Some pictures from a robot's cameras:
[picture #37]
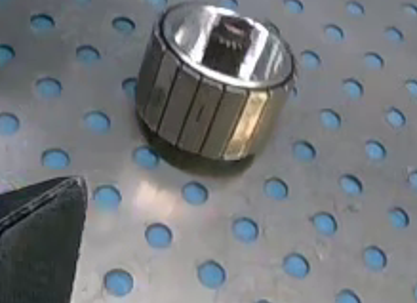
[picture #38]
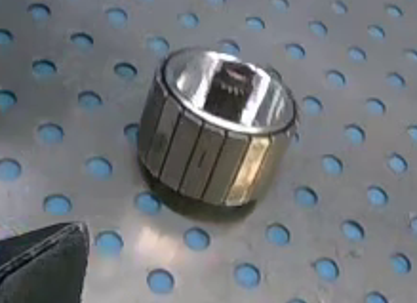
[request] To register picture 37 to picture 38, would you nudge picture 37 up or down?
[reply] down
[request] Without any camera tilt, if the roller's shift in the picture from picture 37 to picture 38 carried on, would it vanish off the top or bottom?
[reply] bottom
